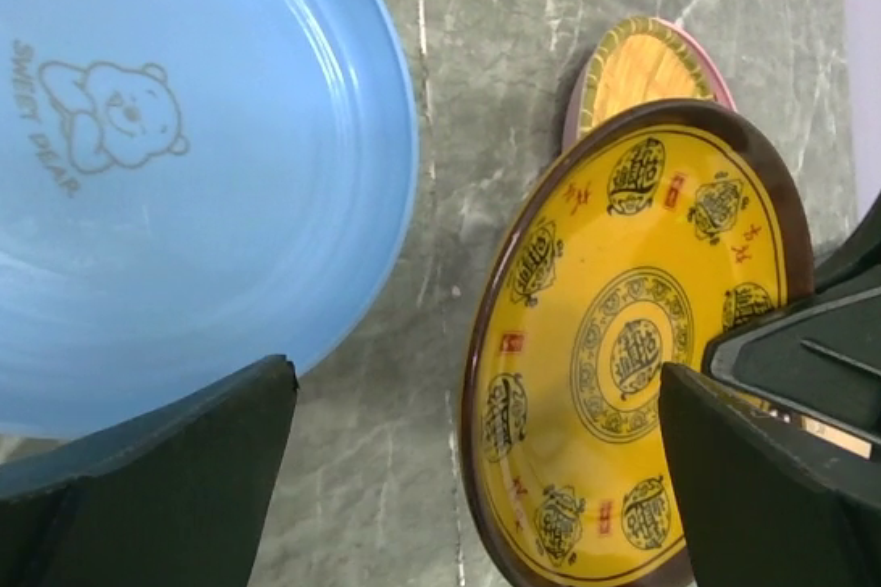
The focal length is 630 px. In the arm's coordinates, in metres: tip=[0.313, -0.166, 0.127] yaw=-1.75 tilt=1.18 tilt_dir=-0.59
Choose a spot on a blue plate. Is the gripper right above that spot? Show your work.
Blue plate: pixel (204, 121)
Going straight down, the gripper lands at: (476, 374)
Gap right in the image ~ -0.033 m
Gap up in the image ~ 0.086 m
Image right, in the arm's axes = (cos(yaw), sin(yaw)) = (cos(-1.75), sin(-1.75)) = (-0.178, -0.984)
Image up, in the arm's axes = (-sin(yaw), cos(yaw)) = (0.984, -0.178)
Move = gap right * image right + gap up * image up = -0.033 * (-0.178, -0.984) + 0.086 * (0.984, -0.178) = (0.090, 0.017) m
Goal = tip + move = (0.313, -0.166) + (0.090, 0.017) = (0.403, -0.149) m
Distance to move = sqrt(0.090**2 + 0.017**2) = 0.092 m
Lined up (within 0.02 m)? 0.092 >= 0.02, so no
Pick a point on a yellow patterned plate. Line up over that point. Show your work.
Yellow patterned plate: pixel (662, 231)
Going straight down, the gripper lands at: (476, 374)
Gap right in the image ~ 0.066 m
Gap up in the image ~ 0.044 m
Image right, in the arm's axes = (cos(yaw), sin(yaw)) = (cos(-1.75), sin(-1.75)) = (-0.178, -0.984)
Image up, in the arm's axes = (-sin(yaw), cos(yaw)) = (0.984, -0.178)
Move = gap right * image right + gap up * image up = 0.066 * (-0.178, -0.984) + 0.044 * (0.984, -0.178) = (0.032, -0.073) m
Goal = tip + move = (0.313, -0.166) + (0.032, -0.073) = (0.345, -0.239) m
Distance to move = sqrt(0.032**2 + (-0.073)**2) = 0.080 m
Already lined up (within 0.02 m)? 0.080 >= 0.02, so no
